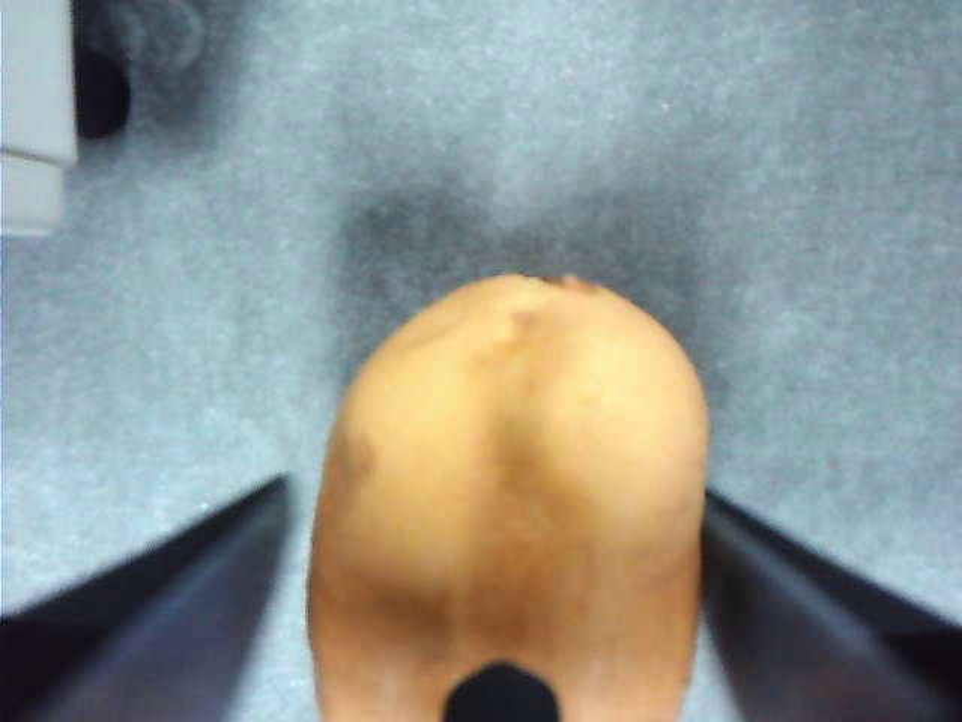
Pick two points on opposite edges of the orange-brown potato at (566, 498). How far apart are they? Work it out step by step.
True size ≈ 5.7 cm
Edges: (319, 498), (704, 498)
Size in the image = 704 − 319 = 385 px
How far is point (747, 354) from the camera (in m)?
0.14
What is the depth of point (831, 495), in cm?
13.7
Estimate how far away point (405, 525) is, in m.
0.09
